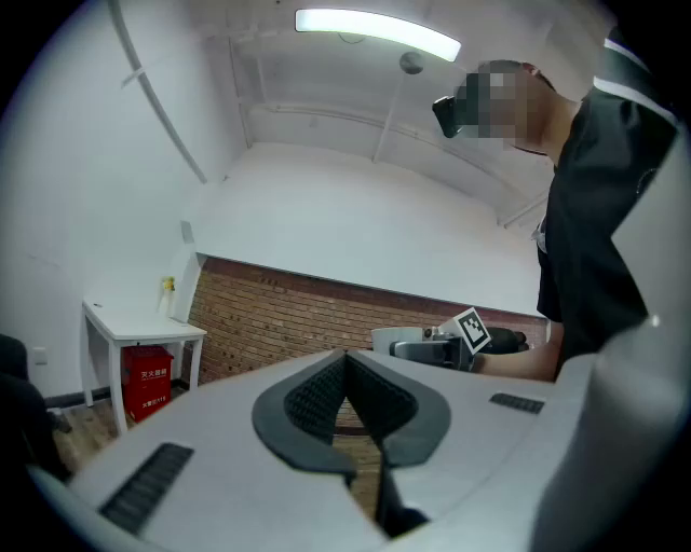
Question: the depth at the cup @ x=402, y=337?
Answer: 21.3 cm.

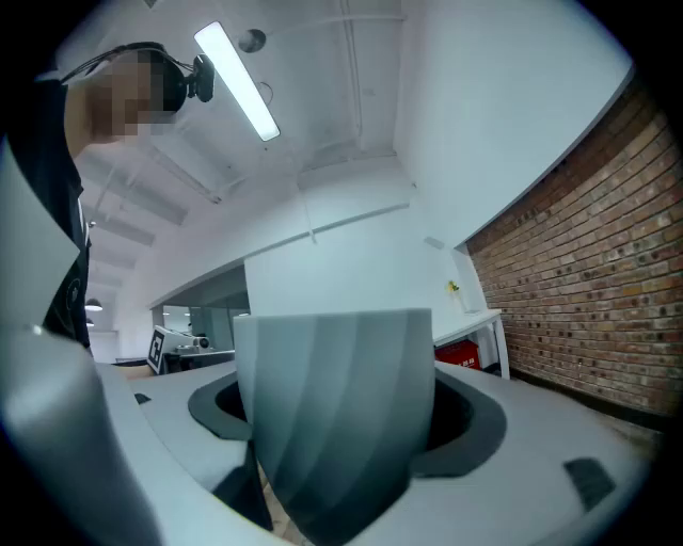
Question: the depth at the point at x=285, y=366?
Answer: 6.6 cm.

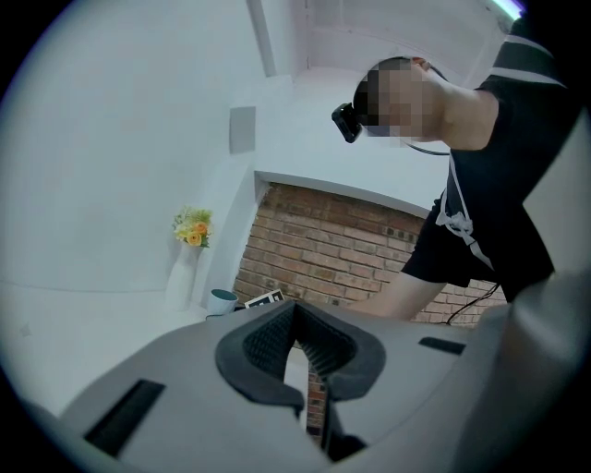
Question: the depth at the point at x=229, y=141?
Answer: 57.9 cm.

